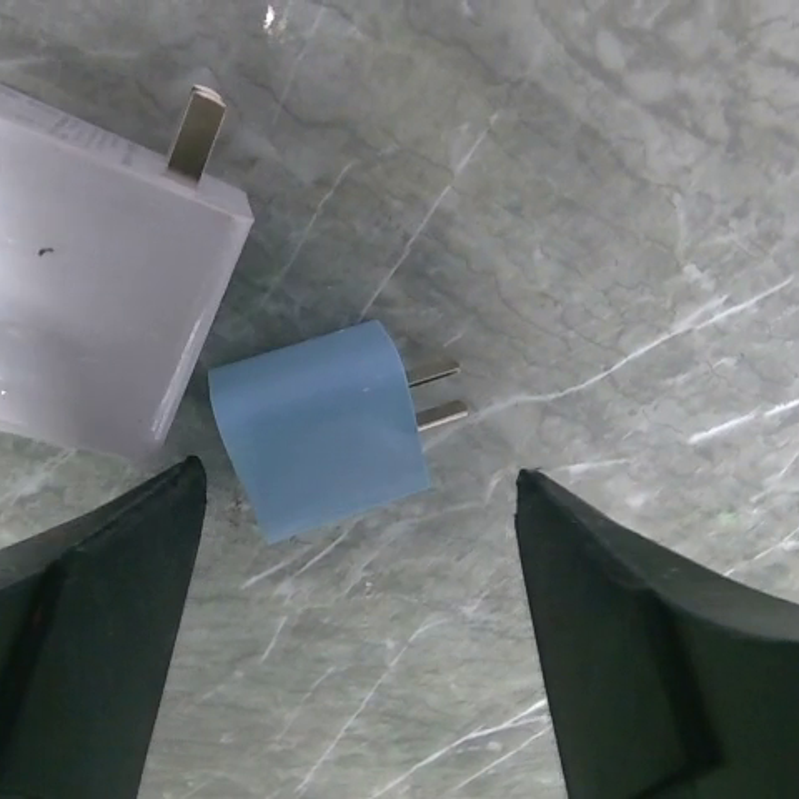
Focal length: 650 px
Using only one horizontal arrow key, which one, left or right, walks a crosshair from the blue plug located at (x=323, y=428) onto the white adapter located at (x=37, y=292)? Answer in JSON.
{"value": "left"}
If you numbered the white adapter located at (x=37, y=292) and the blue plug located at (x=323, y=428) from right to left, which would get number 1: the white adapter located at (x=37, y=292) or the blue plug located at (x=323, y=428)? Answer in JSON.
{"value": "the blue plug"}
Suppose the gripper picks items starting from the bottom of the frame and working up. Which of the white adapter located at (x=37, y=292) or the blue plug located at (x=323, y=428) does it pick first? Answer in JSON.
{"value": "the blue plug"}
